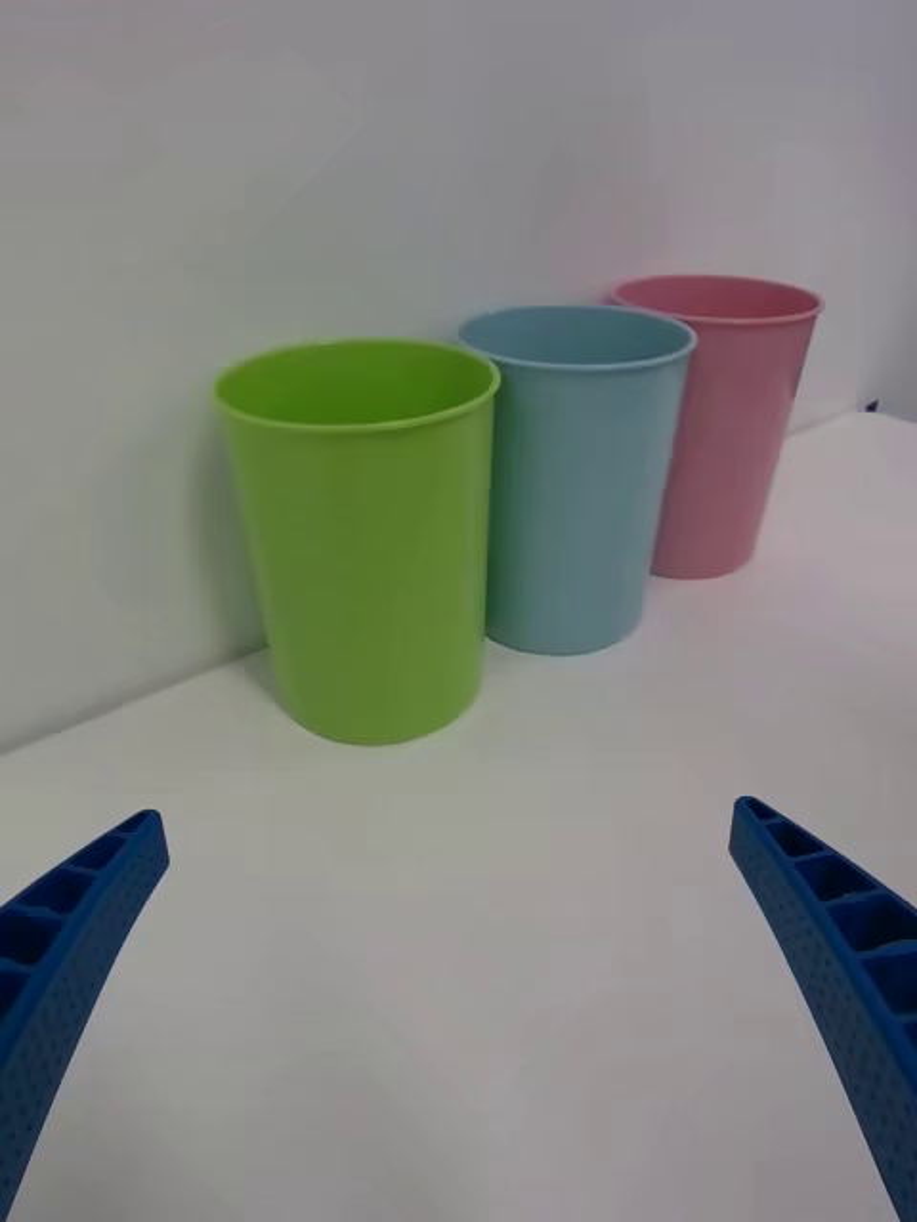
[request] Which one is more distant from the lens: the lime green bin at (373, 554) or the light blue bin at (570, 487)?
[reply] light blue bin
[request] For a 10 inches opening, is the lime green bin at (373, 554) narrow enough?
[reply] yes
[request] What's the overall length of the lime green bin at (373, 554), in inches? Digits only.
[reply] 10.6
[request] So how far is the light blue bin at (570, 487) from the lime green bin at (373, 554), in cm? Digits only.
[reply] 15.3
